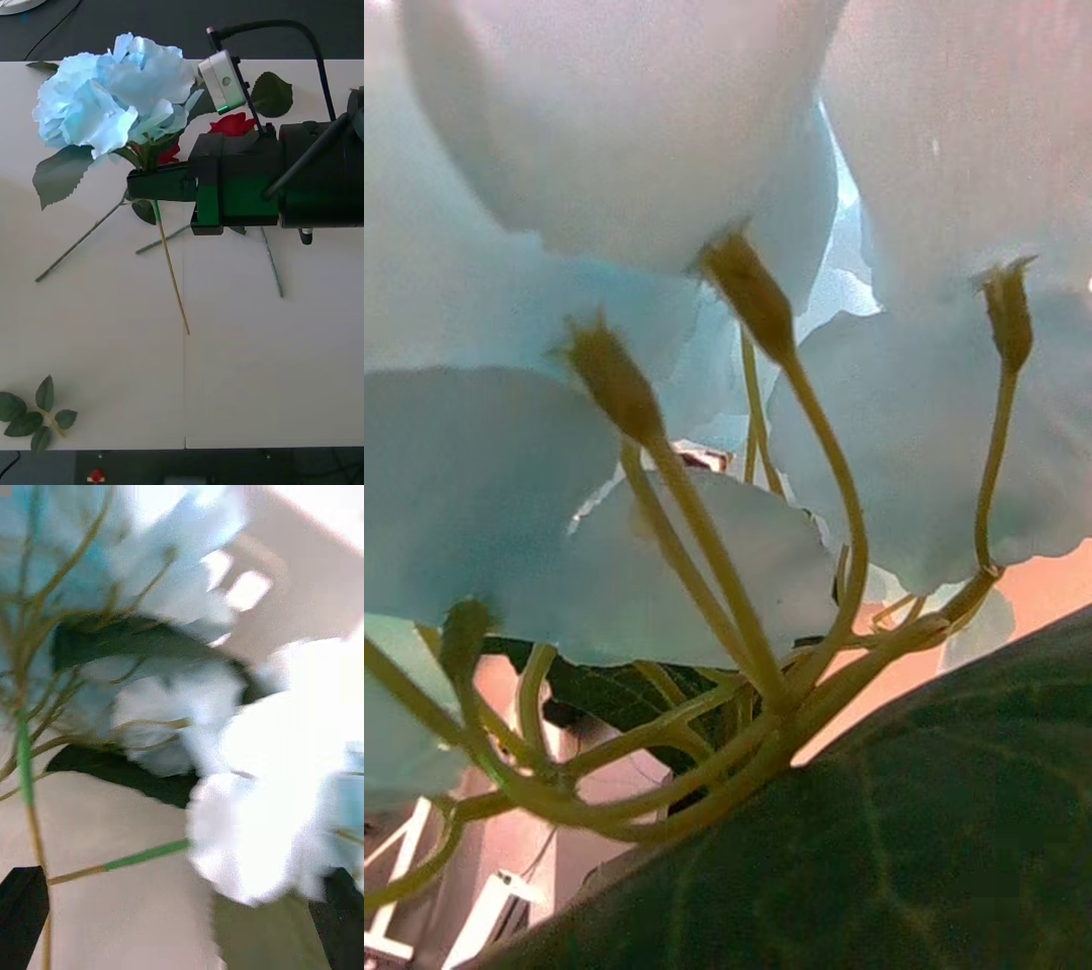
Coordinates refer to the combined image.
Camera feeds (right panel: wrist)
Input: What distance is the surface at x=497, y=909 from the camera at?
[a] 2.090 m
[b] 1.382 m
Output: [a]
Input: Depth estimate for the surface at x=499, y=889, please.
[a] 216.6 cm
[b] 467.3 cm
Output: [a]
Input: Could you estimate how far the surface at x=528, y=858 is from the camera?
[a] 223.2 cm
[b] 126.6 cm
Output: [a]
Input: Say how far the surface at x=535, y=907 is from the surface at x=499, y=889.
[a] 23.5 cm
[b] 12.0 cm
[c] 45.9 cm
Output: [a]
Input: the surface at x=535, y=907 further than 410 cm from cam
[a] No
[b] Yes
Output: [a]
